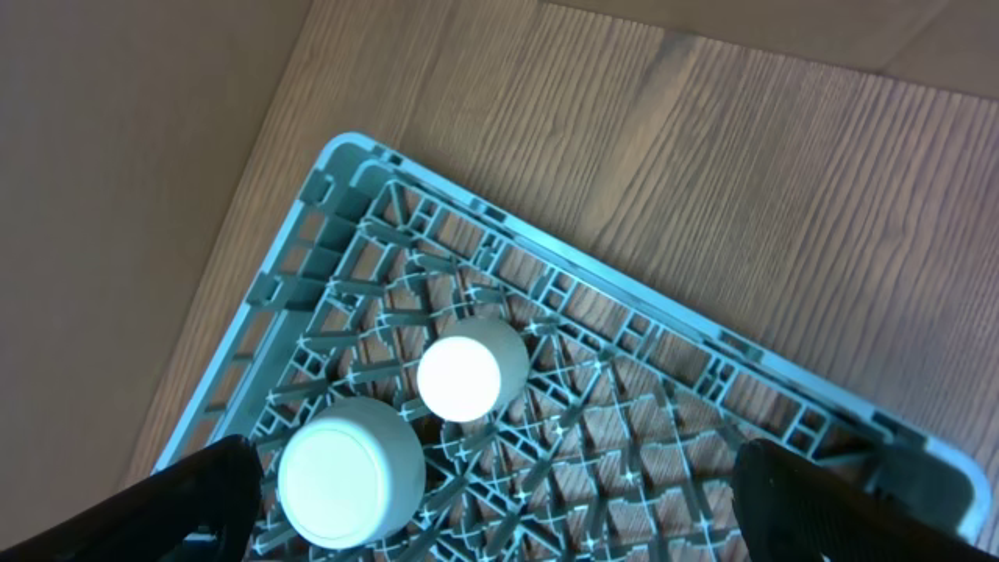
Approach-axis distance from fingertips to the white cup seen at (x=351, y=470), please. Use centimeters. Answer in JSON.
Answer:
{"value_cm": 21.3}
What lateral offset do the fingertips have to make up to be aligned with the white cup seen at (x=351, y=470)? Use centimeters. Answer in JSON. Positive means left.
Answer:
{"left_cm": 10.9}
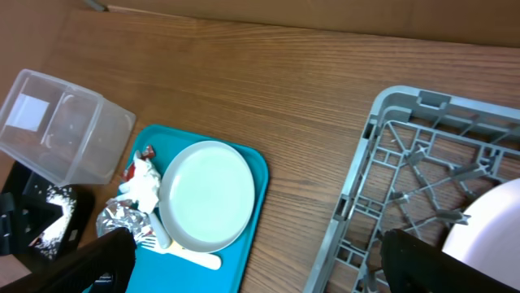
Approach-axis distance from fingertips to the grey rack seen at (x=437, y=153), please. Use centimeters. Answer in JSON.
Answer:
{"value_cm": 24.1}
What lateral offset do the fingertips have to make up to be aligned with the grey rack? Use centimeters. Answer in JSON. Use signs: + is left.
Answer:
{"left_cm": -23.7}
